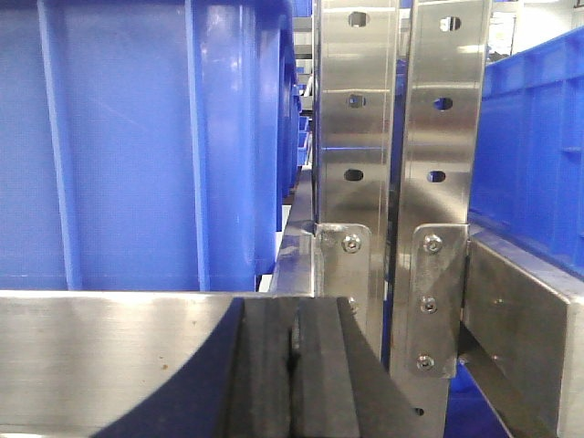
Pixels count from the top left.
Question: How far away does point <163, 346> sit from the point where this was shot in cm? Number only.
Answer: 20.9

Question: How far away does point <254, 336> sit from the point where this was shot in cm? Number only.
Answer: 9.4

Question: checking depth order, point <273, 180> or point <398, 350> nearer the camera?
Answer: point <273, 180>

Question: Which is nearest the camera out of point <411, 307> and point <91, 204>?
Answer: point <91, 204>

Question: Estimate how far from the lens point <567, 74> is. Answer in cm. Number only.
Answer: 31.8

Question: need distance point <567, 74> to point <91, 204>
Answer in cm. Number only.
Answer: 32.2

